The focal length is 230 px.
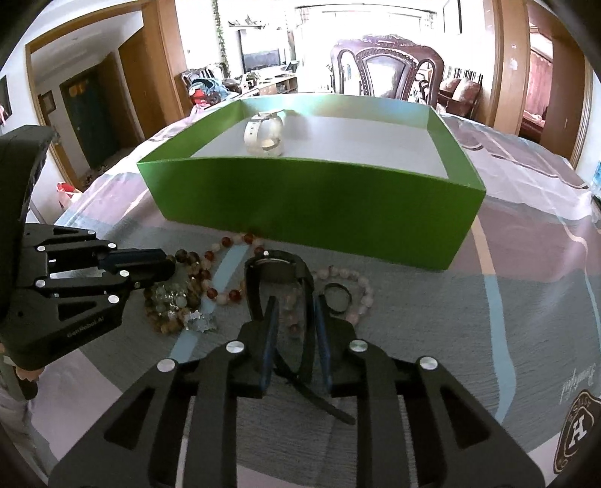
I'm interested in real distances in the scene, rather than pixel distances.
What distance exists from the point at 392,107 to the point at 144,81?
3.781 m

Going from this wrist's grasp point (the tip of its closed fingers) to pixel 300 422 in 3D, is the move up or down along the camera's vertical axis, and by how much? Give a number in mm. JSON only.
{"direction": "down", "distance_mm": 58}

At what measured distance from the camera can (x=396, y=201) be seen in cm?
12.2

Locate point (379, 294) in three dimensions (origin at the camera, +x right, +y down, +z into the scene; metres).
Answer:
(0.055, 0.033, 0.145)

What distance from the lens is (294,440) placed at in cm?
8.8

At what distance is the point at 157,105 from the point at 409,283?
376.1 cm

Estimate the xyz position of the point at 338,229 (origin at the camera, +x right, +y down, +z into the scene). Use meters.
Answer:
(0.028, -0.010, 0.154)

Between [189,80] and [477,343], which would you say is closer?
[477,343]

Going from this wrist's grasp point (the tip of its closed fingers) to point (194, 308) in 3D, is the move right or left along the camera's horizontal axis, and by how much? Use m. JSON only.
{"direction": "left", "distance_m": 0.073}

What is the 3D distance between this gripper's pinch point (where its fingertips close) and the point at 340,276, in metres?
0.043

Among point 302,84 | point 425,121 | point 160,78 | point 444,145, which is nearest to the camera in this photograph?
point 444,145

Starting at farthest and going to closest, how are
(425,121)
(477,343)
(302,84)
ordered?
1. (302,84)
2. (425,121)
3. (477,343)

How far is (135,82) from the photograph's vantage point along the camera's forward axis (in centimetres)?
223.1

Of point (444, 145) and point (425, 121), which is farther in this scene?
point (425, 121)

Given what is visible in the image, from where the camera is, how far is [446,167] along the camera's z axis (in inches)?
6.64

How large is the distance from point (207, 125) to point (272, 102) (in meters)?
0.102

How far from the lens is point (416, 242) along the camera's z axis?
13.8cm

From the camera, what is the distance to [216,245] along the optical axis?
18.6 centimetres

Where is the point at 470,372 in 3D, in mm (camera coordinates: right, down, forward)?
(107, 79, 96)

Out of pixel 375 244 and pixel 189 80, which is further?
pixel 189 80

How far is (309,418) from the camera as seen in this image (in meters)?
0.097

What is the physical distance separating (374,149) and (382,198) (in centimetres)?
19.2

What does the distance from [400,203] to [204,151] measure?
0.244 meters

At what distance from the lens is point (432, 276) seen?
0.148 metres

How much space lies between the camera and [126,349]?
12.6 centimetres

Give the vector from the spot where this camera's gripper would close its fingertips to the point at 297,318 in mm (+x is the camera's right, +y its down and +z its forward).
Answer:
(-1, 9, 11)
